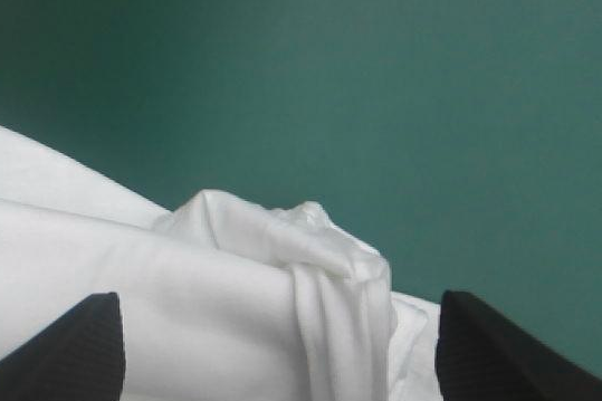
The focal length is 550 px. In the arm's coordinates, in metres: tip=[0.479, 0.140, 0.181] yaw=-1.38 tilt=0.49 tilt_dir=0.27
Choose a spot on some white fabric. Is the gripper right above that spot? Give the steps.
White fabric: at (269, 335)
Going straight down, the gripper lands at: (280, 305)
Offset right in the picture: about -0.003 m
Offset up in the picture: about -0.011 m
Picture right, in the arm's axes = (cos(yaw), sin(yaw)) = (cos(-1.38), sin(-1.38)) = (0.190, -0.982)
Picture up, in the arm's axes = (-sin(yaw), cos(yaw)) = (0.982, 0.190)
Move = offset right * picture right + offset up * picture up = -0.003 * (0.190, -0.982) + (-0.011) * (0.982, 0.190) = (-0.011, 0.001) m
Goal = tip + move = (0.479, 0.140) + (-0.011, 0.001) = (0.468, 0.141) m
Distance to move = sqrt((-0.011)^2 + 0.001^2) = 0.011 m
Lined up (within 0.02 m)? 0.011 < 0.02, so yes
